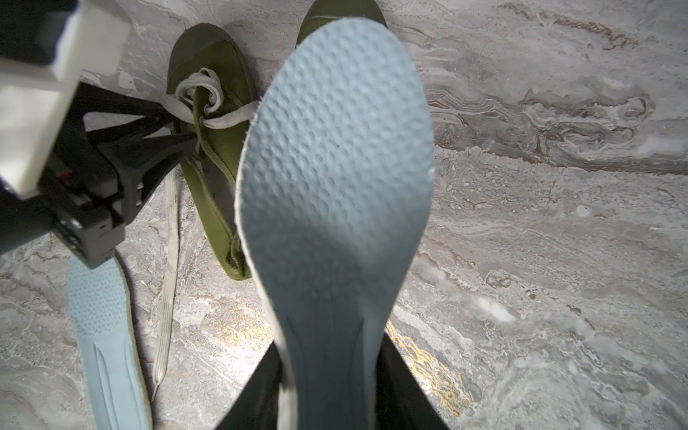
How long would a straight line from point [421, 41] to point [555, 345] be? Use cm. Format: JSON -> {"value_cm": 30.2}
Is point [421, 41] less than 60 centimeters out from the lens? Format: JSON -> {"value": true}
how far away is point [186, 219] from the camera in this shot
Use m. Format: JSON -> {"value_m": 0.282}
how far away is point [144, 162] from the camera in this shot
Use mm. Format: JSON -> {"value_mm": 185}
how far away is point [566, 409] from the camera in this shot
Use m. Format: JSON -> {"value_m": 0.206}
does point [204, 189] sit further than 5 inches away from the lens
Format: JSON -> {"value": true}
